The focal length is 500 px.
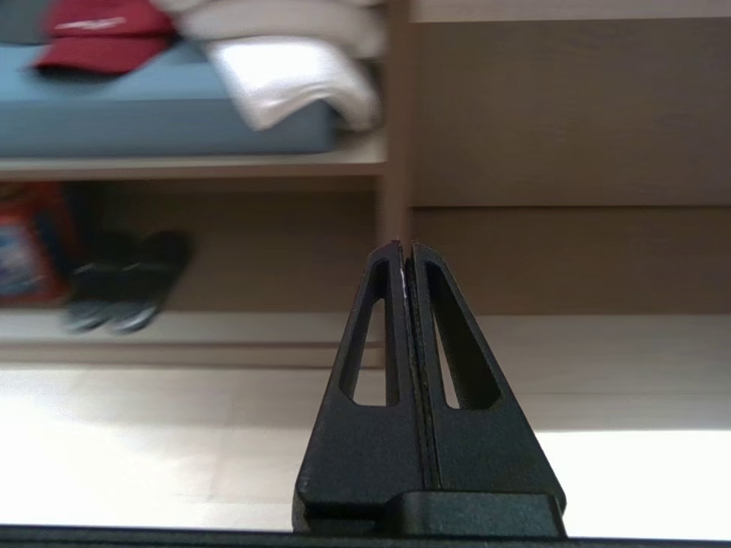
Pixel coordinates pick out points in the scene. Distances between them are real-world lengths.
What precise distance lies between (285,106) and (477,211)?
30.09 inches

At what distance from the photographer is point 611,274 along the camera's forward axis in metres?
1.098

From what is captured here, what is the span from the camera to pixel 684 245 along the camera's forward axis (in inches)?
45.58

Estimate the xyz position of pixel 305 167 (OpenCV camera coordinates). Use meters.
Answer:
(-0.079, -0.144, 0.664)

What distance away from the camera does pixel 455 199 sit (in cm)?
129.0

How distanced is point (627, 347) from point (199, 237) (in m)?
0.926

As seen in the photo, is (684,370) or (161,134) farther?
(684,370)

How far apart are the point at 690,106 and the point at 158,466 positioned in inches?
51.78

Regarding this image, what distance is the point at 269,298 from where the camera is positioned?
3.191 ft

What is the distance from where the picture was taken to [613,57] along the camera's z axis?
105.7 cm

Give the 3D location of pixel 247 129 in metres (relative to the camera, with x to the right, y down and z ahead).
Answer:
(-0.155, -0.190, 0.651)

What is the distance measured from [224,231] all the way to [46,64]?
0.515m

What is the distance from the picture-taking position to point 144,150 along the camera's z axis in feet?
2.200

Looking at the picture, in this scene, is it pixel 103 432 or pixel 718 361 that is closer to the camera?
pixel 103 432

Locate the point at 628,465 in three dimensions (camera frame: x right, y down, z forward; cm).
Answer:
(41.8, 30.4, 78.1)

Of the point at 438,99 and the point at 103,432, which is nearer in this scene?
the point at 103,432

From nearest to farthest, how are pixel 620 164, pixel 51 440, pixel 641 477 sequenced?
pixel 641 477 < pixel 51 440 < pixel 620 164

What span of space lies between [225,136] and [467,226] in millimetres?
728

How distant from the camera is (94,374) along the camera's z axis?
930 millimetres

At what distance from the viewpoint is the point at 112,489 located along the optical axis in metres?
0.767

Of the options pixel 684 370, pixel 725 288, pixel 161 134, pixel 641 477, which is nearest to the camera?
pixel 161 134

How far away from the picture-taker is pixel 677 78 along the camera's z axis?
108.1 centimetres

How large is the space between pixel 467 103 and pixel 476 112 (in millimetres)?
33
